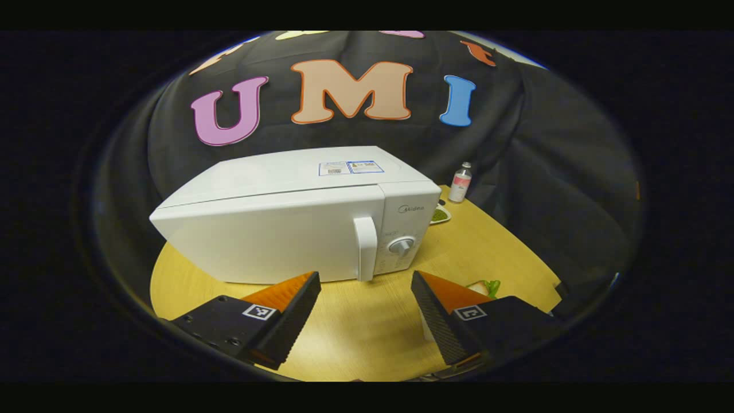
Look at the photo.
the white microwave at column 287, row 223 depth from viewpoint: 19.5 cm
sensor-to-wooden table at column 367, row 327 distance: 25.5 cm
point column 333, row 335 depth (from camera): 23.6 cm
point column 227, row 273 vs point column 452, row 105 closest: point column 227, row 273
